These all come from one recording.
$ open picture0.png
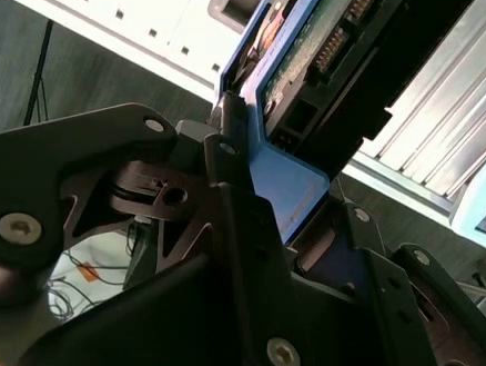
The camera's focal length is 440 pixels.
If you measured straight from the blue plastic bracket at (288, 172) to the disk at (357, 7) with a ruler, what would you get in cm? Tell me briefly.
approx 4.8cm
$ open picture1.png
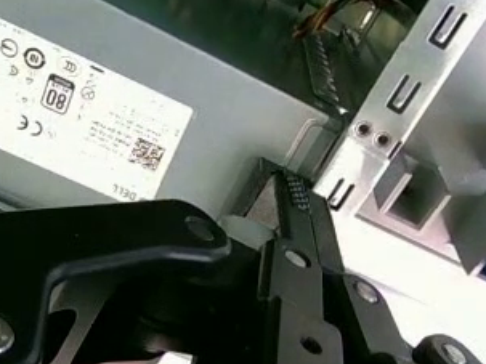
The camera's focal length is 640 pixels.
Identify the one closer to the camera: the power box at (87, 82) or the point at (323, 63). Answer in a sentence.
That would be the power box at (87, 82).
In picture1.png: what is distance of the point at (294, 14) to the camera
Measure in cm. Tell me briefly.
Close to 33.9cm.
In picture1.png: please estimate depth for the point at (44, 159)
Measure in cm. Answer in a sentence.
The camera is 22.0cm from the point at (44, 159).
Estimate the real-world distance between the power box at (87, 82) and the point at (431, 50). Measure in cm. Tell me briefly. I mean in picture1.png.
Close to 10.6cm.
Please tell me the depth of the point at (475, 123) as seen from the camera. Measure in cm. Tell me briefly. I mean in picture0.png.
54.6cm.
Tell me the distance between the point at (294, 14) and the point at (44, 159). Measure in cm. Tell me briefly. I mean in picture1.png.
approx 17.1cm
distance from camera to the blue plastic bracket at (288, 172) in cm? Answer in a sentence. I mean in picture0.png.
It's roughly 12.9cm from the lens.
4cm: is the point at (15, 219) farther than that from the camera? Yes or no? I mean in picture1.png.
yes
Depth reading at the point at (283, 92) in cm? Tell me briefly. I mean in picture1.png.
Looks like 20.8cm.
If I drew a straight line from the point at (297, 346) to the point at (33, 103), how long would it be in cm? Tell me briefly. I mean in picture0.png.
Around 130.7cm, point to point.
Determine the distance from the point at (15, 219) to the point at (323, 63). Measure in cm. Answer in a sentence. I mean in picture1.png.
They're about 18.6cm apart.
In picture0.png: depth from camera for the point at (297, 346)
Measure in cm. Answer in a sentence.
Its depth is about 7.0cm.
